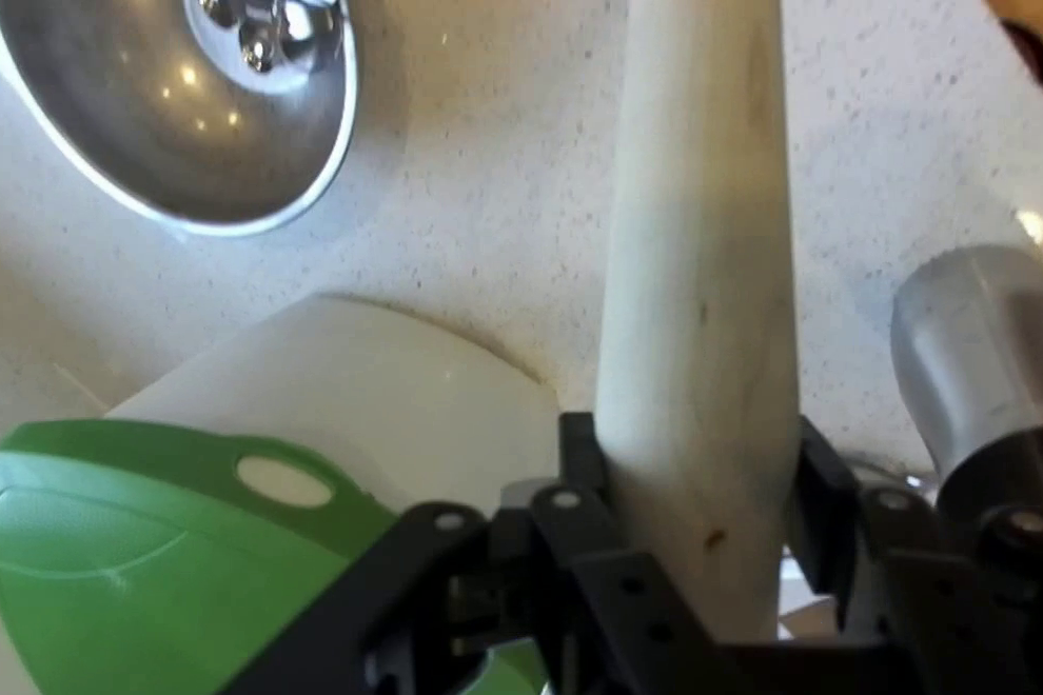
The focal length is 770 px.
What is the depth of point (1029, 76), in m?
0.349
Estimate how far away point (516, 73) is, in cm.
40.6
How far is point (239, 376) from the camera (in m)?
0.396
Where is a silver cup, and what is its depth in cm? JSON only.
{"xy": [1003, 353], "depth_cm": 33.6}
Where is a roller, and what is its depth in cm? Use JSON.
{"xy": [703, 242], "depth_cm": 15.2}
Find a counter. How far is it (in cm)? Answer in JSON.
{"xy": [492, 200], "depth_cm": 44.8}
